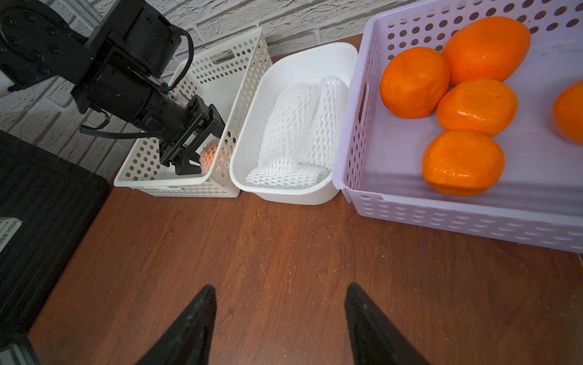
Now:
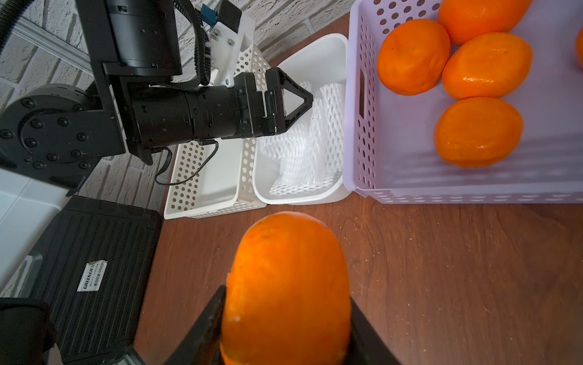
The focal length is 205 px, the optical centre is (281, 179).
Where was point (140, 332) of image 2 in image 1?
[42, 318]
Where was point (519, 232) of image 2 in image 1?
[486, 266]
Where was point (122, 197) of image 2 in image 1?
[66, 152]
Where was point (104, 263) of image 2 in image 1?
[17, 222]
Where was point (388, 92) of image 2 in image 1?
[384, 110]
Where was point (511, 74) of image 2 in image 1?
[499, 118]
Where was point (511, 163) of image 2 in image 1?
[485, 199]
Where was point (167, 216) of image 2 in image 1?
[117, 183]
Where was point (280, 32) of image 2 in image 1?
[288, 33]
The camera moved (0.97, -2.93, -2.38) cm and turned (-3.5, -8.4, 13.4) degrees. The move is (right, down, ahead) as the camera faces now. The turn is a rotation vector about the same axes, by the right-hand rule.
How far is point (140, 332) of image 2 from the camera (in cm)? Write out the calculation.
Match in image 1: (42, 318)
Lens distortion: small, but non-square pixels can throw off triangulation
Estimated depth ≈ 53.5 cm
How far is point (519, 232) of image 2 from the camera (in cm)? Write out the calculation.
Match in image 1: (486, 266)
Lens distortion: small
Without the rotation = (486, 266) rotated by (3.5, 8.4, -13.4) degrees = (569, 205)
Disparity in x = 569 − 519 = 50 px
Pixels from centre = 569 − 281 = 288 px
Depth = (focal length × move right − pixels from centre × move ahead) ÷ disparity = (205 × 0.97 − 288 × (-2.38)) ÷ 50 = (198.85 − (-685.44)) ÷ 50 = 884.29 ÷ 50 = 17.7 cm
